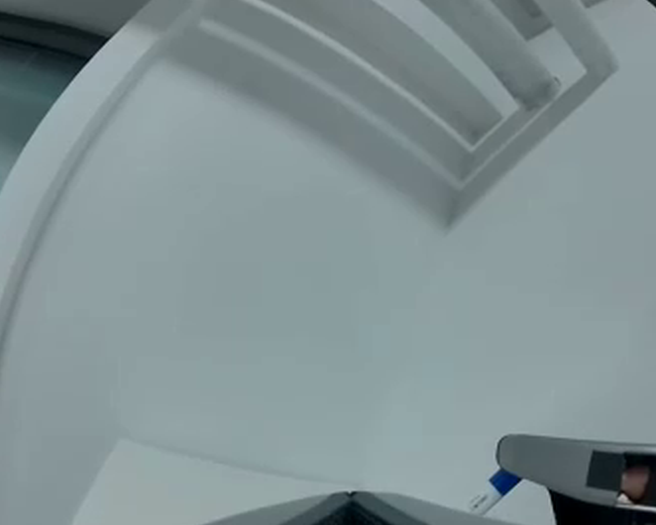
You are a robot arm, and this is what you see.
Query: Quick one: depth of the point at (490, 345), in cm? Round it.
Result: 58 cm
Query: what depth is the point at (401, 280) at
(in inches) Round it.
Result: 33 in
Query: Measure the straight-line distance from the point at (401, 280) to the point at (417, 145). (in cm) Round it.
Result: 45 cm
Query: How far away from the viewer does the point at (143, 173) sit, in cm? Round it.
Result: 64 cm
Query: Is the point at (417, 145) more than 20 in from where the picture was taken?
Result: yes
